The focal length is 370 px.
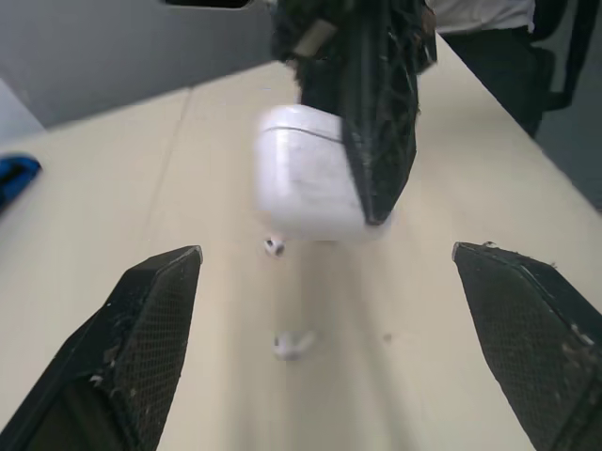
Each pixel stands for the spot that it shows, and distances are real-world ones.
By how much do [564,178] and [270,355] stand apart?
10.34 inches

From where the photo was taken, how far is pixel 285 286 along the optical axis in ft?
0.95

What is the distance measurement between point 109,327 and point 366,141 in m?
0.08

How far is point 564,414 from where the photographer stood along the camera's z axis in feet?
0.20

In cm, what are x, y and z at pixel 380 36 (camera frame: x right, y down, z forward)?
(2.4, -5.8, 11.2)

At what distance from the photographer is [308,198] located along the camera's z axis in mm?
106

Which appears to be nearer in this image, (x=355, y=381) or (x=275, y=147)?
(x=275, y=147)

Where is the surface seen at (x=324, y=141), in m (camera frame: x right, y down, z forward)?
(0.007, -0.025, 0.109)

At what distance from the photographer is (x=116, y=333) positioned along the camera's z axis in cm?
6.1

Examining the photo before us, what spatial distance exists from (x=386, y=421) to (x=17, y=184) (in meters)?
0.57

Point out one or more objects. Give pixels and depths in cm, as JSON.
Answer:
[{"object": "white case", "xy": [307, 184], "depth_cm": 10.6}]

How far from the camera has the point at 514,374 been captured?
74mm

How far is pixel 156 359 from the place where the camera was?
6.9cm

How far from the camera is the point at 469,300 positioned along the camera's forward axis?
93 mm

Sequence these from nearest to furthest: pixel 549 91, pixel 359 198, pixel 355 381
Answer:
pixel 359 198 < pixel 355 381 < pixel 549 91

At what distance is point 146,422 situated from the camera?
65 mm

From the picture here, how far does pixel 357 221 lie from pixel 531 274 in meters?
0.05

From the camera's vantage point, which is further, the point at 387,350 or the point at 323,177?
the point at 387,350
